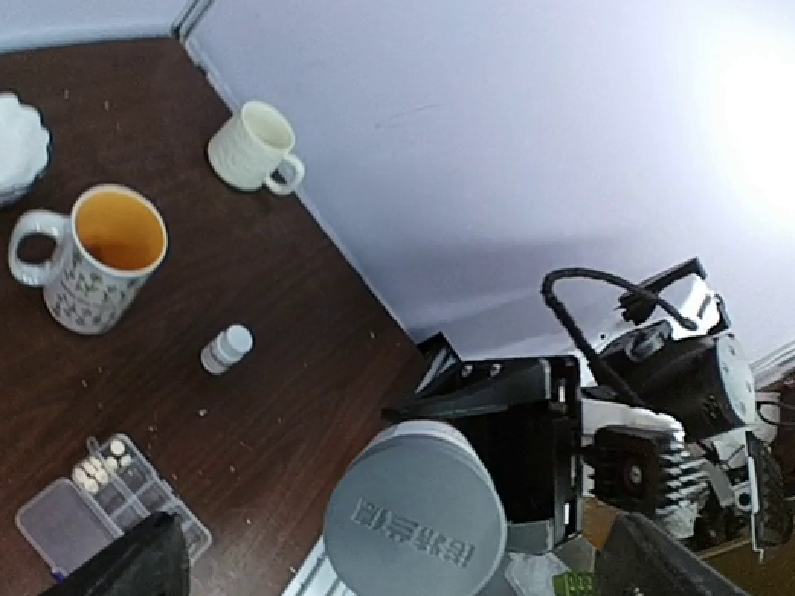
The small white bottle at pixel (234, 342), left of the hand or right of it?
Left

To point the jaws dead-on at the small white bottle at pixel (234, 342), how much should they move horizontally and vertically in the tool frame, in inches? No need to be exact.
6 in left and 6 in down

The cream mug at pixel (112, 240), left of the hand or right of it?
Left

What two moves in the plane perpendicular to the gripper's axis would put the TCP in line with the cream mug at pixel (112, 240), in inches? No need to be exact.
11 in left and 2 in down

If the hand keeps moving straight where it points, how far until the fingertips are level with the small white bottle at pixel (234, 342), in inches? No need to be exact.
About 14 in

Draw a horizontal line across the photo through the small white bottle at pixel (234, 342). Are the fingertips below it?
Yes

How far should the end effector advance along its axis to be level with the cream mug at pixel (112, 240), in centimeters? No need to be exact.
About 34 cm

